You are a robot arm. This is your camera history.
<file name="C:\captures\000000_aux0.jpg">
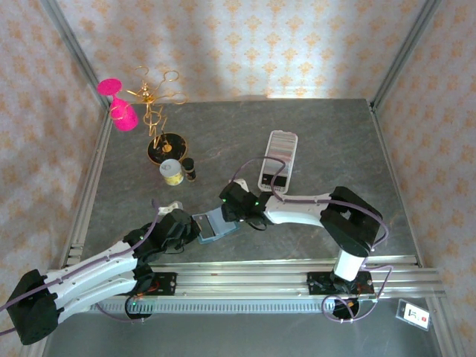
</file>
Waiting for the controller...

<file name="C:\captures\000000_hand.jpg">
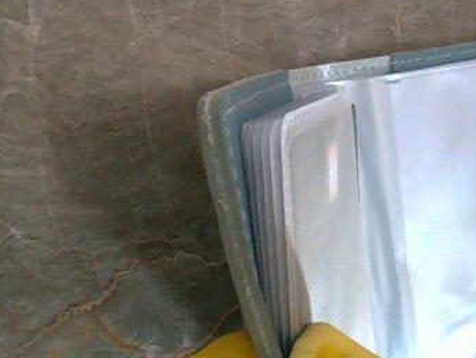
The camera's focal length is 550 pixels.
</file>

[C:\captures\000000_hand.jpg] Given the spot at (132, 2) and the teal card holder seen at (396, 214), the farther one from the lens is the teal card holder seen at (396, 214).
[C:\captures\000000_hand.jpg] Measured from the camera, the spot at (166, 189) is 124 mm away.
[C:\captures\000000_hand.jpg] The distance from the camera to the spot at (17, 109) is 108 mm.
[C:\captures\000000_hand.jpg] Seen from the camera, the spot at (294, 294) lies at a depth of 96 mm.
